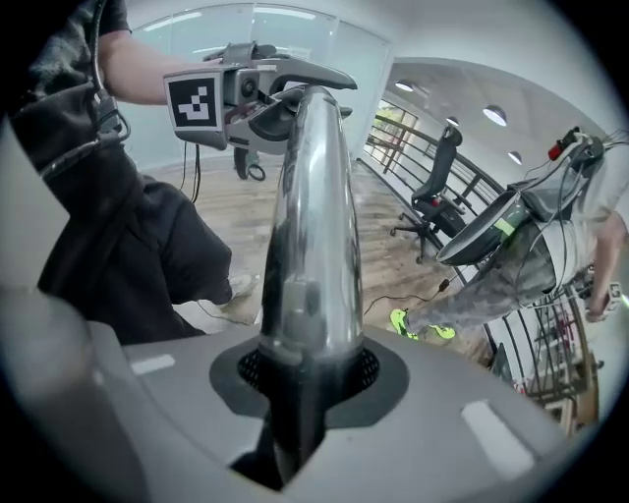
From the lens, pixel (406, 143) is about 2.03 meters away.
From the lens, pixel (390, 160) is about 2.17 meters away.
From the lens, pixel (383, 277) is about 1.13 meters away.
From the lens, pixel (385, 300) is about 1.01 meters away.
